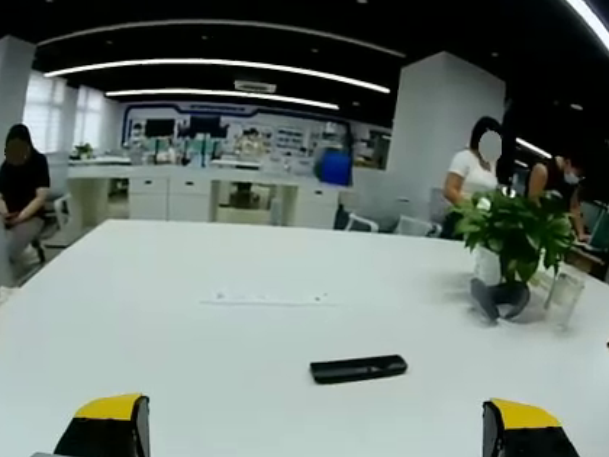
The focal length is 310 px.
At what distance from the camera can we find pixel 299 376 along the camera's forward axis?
0.39 m

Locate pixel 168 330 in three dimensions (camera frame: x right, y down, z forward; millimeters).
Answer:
(-223, 162, 446)

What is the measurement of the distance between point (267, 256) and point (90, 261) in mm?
483

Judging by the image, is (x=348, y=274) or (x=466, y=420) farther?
(x=348, y=274)

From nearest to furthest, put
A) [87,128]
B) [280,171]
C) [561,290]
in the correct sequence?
[561,290] < [280,171] < [87,128]

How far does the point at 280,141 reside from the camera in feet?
15.50

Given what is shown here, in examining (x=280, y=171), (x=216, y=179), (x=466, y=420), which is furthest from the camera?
(x=280, y=171)

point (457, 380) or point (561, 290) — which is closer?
point (457, 380)

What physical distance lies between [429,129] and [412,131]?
0.35 m

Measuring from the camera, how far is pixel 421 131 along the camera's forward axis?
9.293 ft

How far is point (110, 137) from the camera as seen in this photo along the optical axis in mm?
4335

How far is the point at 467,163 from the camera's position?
5.027 feet

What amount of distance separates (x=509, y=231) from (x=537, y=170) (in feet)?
4.53

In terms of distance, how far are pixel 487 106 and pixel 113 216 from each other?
4.06 m

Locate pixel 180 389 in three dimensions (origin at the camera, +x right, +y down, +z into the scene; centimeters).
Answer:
(-16.0, 20.1, 32.8)

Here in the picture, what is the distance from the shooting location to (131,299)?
513mm

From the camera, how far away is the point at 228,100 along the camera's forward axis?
4.66 metres

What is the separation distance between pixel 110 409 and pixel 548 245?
847 millimetres

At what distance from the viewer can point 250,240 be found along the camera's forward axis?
0.95m

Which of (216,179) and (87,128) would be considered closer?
(216,179)

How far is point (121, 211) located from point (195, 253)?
114.45 inches

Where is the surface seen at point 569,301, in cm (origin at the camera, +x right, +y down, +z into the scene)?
(67.1, 17.4, 54.6)

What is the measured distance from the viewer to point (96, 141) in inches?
157.95
